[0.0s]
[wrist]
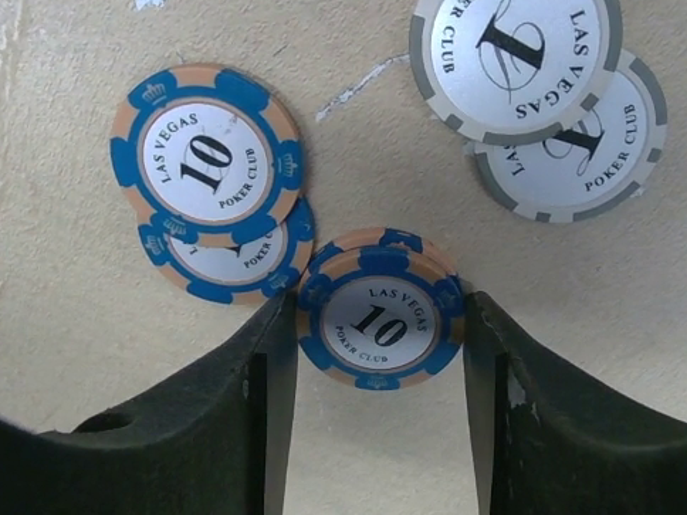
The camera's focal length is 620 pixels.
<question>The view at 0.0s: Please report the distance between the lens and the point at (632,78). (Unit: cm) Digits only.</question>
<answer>11.7</answer>
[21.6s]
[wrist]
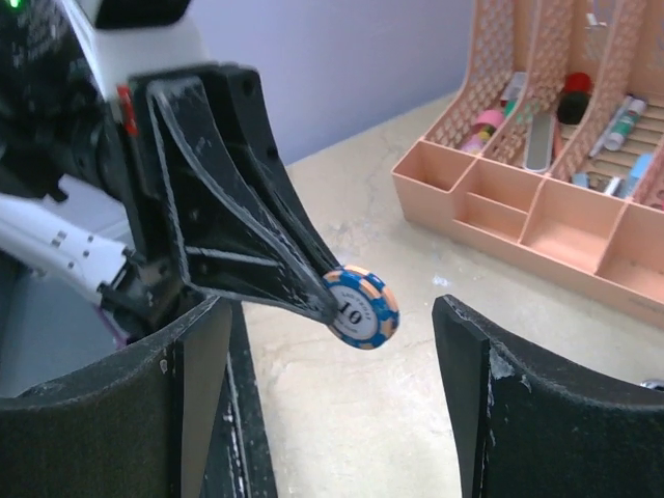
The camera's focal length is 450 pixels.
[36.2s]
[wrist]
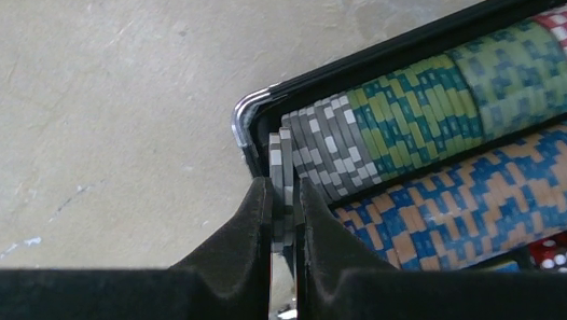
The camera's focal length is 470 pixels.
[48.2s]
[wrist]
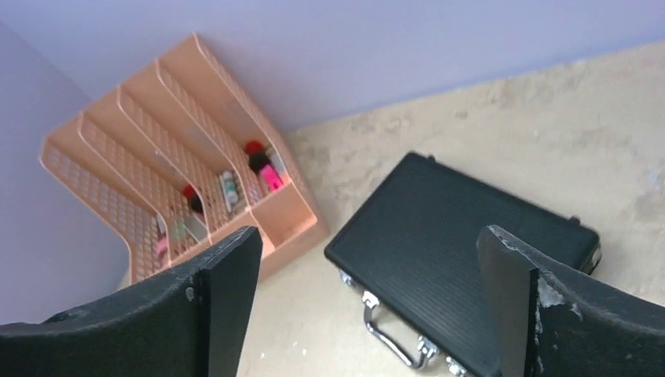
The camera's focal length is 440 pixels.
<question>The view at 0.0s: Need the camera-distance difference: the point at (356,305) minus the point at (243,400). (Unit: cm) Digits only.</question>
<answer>5.2</answer>
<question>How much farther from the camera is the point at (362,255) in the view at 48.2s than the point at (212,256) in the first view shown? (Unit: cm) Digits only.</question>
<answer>44.0</answer>
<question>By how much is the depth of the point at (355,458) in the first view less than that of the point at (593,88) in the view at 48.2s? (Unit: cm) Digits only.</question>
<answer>45.1</answer>
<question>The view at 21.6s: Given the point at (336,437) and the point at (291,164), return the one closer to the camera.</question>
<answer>point at (336,437)</answer>
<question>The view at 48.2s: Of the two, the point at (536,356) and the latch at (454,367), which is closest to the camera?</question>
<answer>point at (536,356)</answer>
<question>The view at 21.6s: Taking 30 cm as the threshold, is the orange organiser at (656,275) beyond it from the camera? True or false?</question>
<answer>True.</answer>
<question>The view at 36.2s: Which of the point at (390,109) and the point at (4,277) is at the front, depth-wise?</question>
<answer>point at (4,277)</answer>
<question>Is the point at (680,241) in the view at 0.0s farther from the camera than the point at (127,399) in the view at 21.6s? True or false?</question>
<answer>True.</answer>
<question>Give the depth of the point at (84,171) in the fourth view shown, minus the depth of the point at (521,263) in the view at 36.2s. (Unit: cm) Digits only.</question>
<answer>64.9</answer>
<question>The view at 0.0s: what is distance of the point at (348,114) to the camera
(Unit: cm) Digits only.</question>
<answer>12.8</answer>
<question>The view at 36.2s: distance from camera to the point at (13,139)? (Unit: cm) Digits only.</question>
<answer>22.8</answer>
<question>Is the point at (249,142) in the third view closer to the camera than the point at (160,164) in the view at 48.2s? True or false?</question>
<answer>True.</answer>
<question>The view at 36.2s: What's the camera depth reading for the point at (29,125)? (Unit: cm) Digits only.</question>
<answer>22.7</answer>
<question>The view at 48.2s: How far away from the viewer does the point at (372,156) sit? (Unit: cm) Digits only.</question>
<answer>78.2</answer>
